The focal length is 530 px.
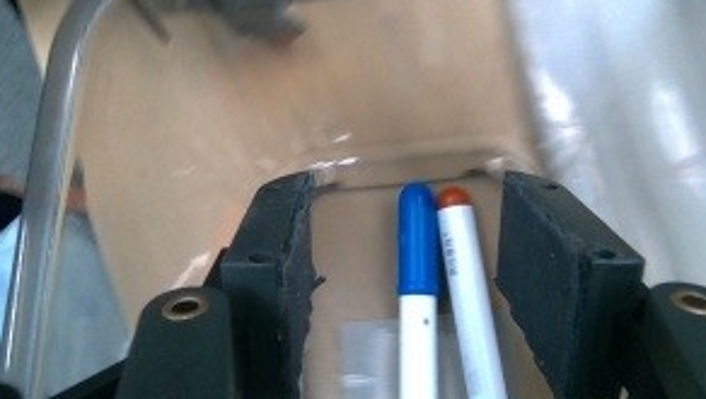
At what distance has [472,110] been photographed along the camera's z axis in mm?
249

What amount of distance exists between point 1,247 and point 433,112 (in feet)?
0.903

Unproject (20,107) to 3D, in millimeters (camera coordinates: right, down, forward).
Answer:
(-668, -186, 1054)

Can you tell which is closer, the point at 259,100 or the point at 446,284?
the point at 446,284

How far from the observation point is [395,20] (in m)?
0.269

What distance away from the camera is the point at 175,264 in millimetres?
246

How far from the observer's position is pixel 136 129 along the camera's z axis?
0.269 meters

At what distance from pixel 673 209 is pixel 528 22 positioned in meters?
0.105

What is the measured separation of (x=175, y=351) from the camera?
63 millimetres

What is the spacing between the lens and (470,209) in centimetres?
21.9

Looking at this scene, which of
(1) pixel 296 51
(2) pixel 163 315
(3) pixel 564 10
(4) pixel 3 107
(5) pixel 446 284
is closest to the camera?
(2) pixel 163 315

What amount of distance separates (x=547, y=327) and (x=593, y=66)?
0.190m

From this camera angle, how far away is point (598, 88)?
0.232 metres

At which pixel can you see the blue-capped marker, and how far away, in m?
(414,286), 0.209 m

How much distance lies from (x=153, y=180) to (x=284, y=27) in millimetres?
103

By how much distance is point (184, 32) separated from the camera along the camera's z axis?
0.926 ft

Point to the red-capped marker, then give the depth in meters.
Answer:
(470, 310), 0.204 meters

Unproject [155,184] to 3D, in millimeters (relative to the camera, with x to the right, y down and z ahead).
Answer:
(-96, -7, 259)

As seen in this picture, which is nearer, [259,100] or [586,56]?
[586,56]
